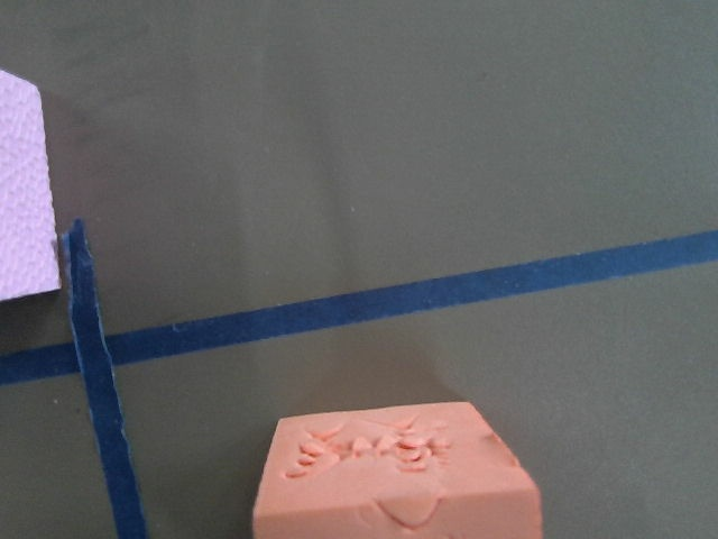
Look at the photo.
<question>How far is the spot at pixel x=331, y=476 from where the picture was taken in millimeters? Number only.</question>
<answer>123</answer>
<question>Estimate depth: the spot at pixel x=268, y=203. (Unit: millimeters) Number only.</question>
<answer>164</answer>
<question>Depth to the spot at pixel x=707, y=377, please. (Unit: millimeters) Number only.</question>
<answer>177</answer>
<question>State how much farther from the camera the spot at pixel x=716, y=294 is than the spot at pixel x=318, y=502. (Unit: millimeters) Number only.</question>
<answer>63</answer>
<question>Let me check the distance from the spot at pixel x=716, y=294 to the spot at pixel x=268, y=203. (Unit: millimeters) Number only.</question>
<answer>152</answer>
<question>What depth would a depth sensor at the camera report for the spot at pixel x=636, y=154 in millimeters? Number only.</question>
<answer>170</answer>
